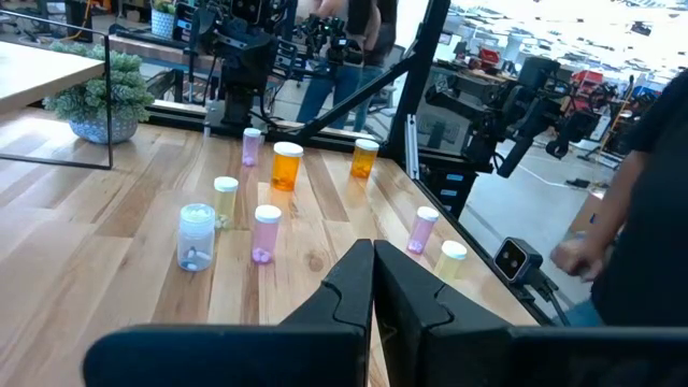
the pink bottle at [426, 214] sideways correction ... right by 0.10m
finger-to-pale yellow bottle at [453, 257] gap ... 0.31m
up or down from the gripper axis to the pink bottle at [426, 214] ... down
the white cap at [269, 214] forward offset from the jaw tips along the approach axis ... 0.24m
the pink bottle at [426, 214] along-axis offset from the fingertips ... 0.33m
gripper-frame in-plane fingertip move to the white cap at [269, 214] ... left by 0.09m and down by 0.09m
